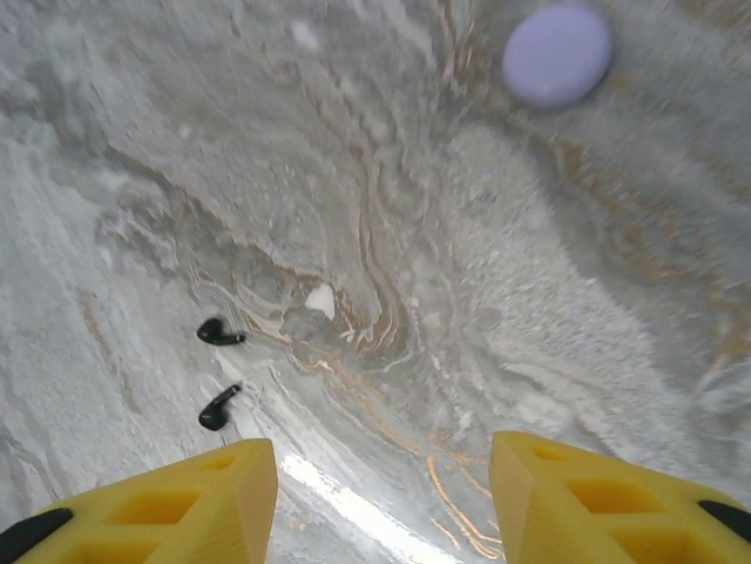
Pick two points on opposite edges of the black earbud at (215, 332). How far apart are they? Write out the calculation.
Physical span ≈ 2.4 cm
Edge pixels: (202, 324), (232, 344)
Span in the image = √((232 − 202)² + (344 − 324)²) = 36 px
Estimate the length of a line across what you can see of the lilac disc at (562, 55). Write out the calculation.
Physical span ≈ 4.9 cm
Edge pixels: (503, 55), (610, 55)
Span in the image = 610 − 503 = 107 px
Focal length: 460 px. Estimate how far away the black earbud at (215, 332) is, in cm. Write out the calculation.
Depth = focal length × physical span ÷ span in the image = 460 × 2.4 ÷ 36 = 30.7 cm
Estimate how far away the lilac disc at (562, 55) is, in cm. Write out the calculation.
Depth = focal length × physical span ÷ span in the image = 460 × 4.9 ÷ 107 = 21.1 cm
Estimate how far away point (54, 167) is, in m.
0.402
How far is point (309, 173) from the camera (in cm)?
28.7
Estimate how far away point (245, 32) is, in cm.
32.8
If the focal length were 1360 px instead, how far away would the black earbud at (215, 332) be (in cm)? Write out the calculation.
Depth = focal length × physical span ÷ span in the image = 1360 × 2.4 ÷ 36 = 90.7 cm
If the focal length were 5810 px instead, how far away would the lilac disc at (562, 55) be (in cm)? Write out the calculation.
Depth = focal length × physical span ÷ span in the image = 5810 × 4.9 ÷ 107 = 266.1 cm
